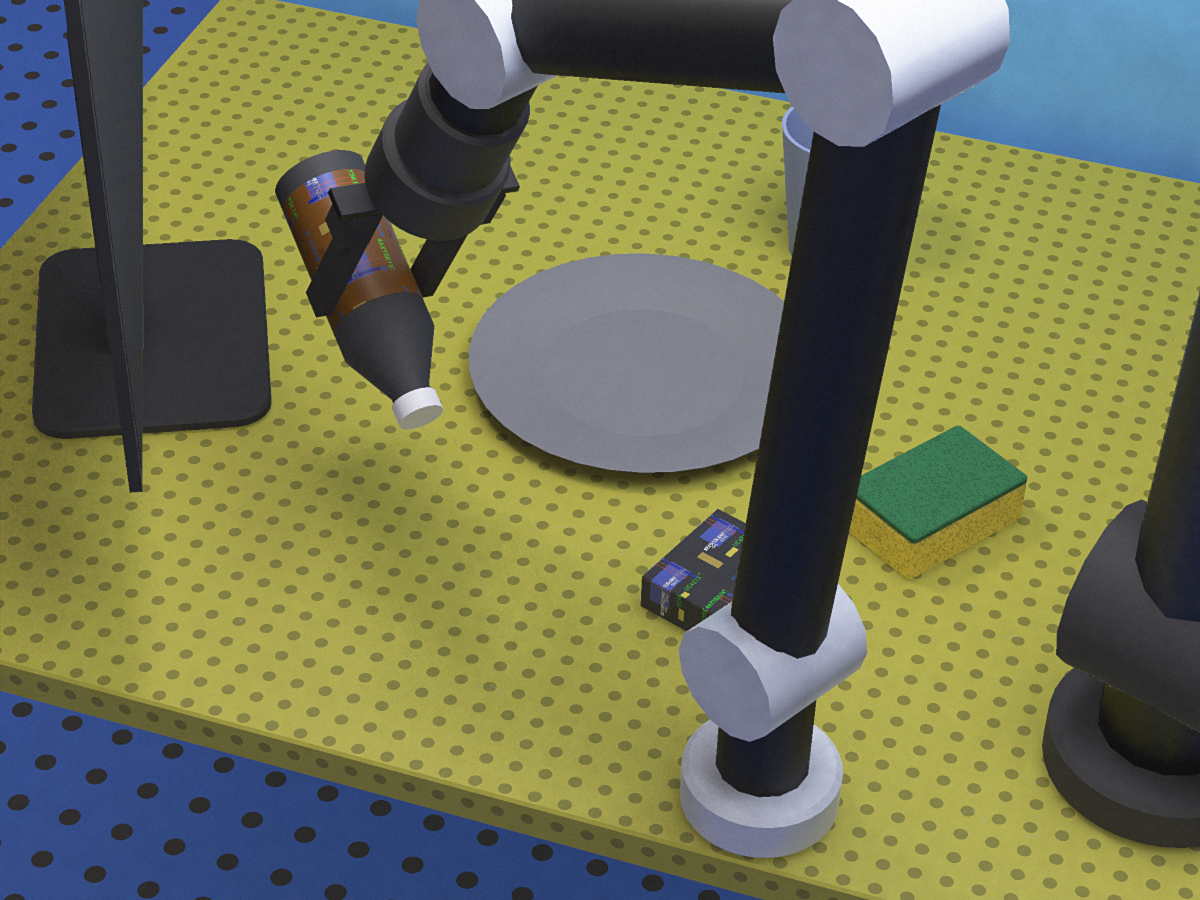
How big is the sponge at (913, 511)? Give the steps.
Physical size ≈ 11.6 cm
Edge pixels: (861, 541), (1006, 460)
Size in the image = √((1006 - 861)² + (541 - 460)²) = 166 px
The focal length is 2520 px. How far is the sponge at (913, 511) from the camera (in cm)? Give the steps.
Distance from the camera = focal length × physical size / size in the image = 2520 × 11.6 / 166 = 176.1 cm
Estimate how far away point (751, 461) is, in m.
1.790
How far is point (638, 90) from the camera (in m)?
2.154
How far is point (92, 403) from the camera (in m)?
1.808
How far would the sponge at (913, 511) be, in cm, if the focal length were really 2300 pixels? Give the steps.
Distance from the camera = focal length × physical size / size in the image = 2300 × 11.6 / 166 = 160.7 cm
